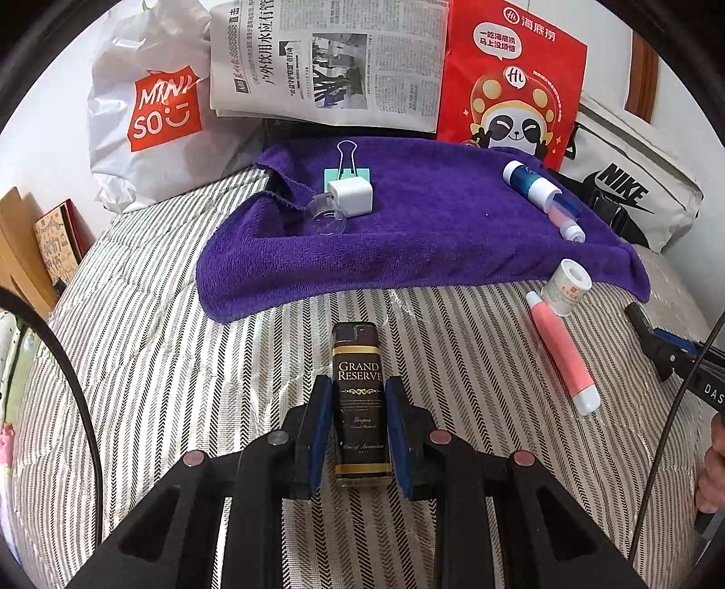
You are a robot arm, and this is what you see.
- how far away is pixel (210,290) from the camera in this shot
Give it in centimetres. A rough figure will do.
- approx. 14 centimetres
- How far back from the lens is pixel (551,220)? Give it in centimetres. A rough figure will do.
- approx. 24 centimetres
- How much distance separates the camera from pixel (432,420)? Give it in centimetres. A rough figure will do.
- approx. 9 centimetres
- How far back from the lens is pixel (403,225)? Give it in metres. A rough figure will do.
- approx. 0.21 metres
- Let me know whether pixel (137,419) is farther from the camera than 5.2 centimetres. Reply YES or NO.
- YES
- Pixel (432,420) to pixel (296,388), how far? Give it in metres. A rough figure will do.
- approx. 0.07 metres
